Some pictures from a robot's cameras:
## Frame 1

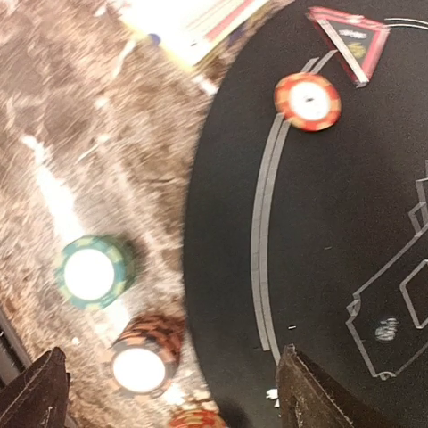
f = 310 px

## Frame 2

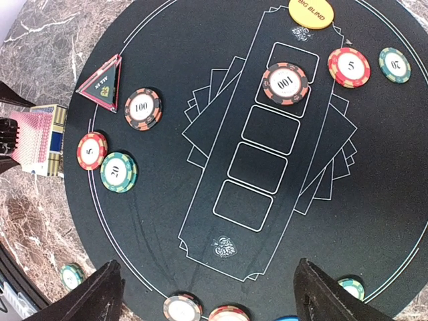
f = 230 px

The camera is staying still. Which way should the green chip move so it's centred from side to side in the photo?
left
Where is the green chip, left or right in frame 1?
left
